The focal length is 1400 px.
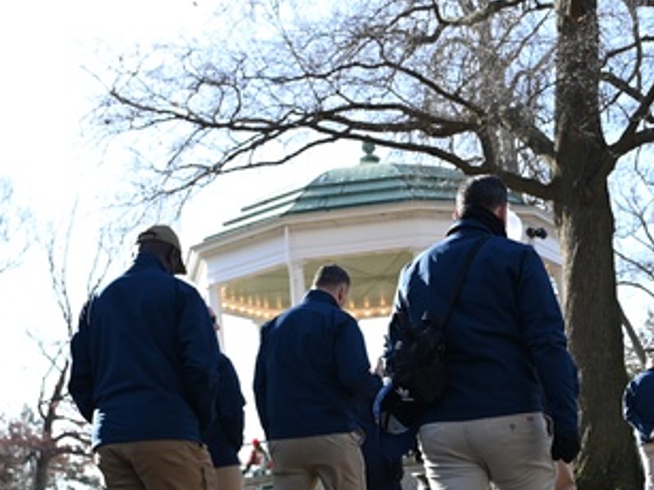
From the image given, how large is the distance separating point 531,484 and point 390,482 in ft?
16.2

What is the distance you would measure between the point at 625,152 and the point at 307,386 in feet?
48.6

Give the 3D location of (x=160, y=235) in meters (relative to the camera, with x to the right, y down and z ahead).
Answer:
(-0.82, -0.05, 7.13)

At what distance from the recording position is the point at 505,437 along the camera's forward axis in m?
5.56

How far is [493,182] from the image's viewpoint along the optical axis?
600cm

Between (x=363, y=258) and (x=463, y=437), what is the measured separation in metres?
28.1

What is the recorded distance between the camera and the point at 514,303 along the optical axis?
5638 mm

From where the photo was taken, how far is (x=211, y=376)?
662 cm

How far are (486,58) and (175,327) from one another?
13163 millimetres

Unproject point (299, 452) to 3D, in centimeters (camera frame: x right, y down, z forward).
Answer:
(-15, 123, 834)

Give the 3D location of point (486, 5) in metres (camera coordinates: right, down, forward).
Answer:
(2.51, -3.74, 21.77)

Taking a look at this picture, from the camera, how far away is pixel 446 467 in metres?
5.65

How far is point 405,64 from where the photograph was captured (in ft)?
68.4

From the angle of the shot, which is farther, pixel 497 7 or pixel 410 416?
pixel 497 7

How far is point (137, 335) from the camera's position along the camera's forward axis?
22.0ft

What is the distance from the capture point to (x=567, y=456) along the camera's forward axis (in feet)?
18.3

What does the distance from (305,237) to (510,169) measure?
8.87 m

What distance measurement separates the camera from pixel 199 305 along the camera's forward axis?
6.79 metres

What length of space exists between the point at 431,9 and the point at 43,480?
1169 inches
